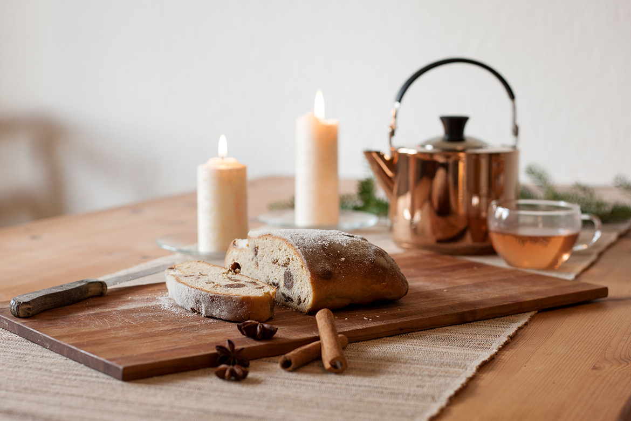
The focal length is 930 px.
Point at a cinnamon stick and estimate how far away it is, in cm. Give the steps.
Pixel: (306, 354)
Edges: (280, 365), (347, 338)
Apparent span = √((347 - 280)² + (365 - 338)²) = 72 px
Physical span ≈ 5.9 cm
Distance from the camera = focal length · physical span / apparent span = 930 · 5.9 / 72 = 76.2 cm
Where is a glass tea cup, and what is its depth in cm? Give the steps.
Pixel: (537, 231)
Edges: (489, 230), (601, 233)
Apparent span = √((601 - 489)² + (233 - 230)²) = 112 px
Physical span ≈ 12.4 cm
Distance from the camera = focal length · physical span / apparent span = 930 · 12.4 / 112 = 103.0 cm
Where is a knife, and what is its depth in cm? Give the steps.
Pixel: (71, 292)
Edges: (10, 309), (173, 263)
Apparent span = √((173 - 10)² + (309 - 263)²) = 169 px
Physical span ≈ 15.6 cm
Distance from the camera = focal length · physical span / apparent span = 930 · 15.6 / 169 = 85.8 cm
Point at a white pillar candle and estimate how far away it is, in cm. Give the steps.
Pixel: (316, 169)
Edges: (316, 224), (318, 90)
Apparent span = √((318 - 316)² + (224 - 90)²) = 134 px
Physical span ≈ 17.2 cm
Distance from the camera = focal length · physical span / apparent span = 930 · 17.2 / 134 = 119.4 cm
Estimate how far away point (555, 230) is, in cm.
101.6
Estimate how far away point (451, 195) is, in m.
1.083
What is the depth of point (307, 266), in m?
0.852
